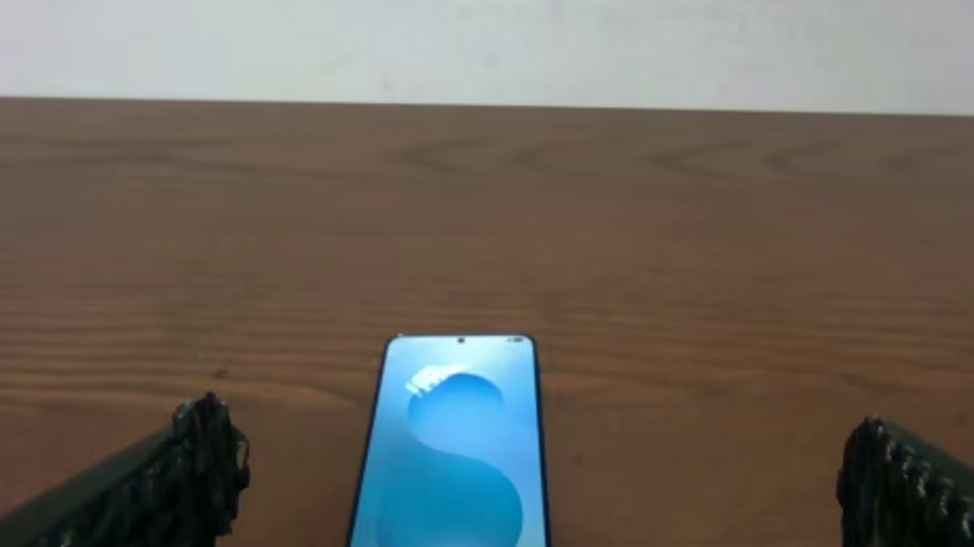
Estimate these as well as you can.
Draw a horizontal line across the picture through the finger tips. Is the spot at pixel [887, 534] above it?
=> No
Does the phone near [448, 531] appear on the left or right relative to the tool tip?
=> left
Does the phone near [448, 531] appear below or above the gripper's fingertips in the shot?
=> Below
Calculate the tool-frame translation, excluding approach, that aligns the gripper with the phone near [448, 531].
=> Left 3.4 cm, then down 14.6 cm
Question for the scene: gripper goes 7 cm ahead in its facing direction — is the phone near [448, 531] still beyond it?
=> Yes
